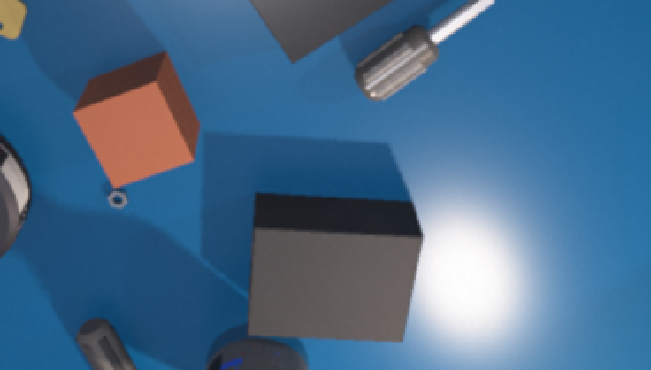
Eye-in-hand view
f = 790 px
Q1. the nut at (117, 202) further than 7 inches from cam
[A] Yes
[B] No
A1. A

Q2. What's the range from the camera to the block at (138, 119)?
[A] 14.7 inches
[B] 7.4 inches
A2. A

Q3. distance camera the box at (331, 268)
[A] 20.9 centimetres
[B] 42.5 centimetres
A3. B

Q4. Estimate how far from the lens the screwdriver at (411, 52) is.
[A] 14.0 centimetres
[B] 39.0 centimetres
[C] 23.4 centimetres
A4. B

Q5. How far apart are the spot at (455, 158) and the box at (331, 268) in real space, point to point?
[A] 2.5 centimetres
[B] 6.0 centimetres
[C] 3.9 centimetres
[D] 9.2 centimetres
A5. D

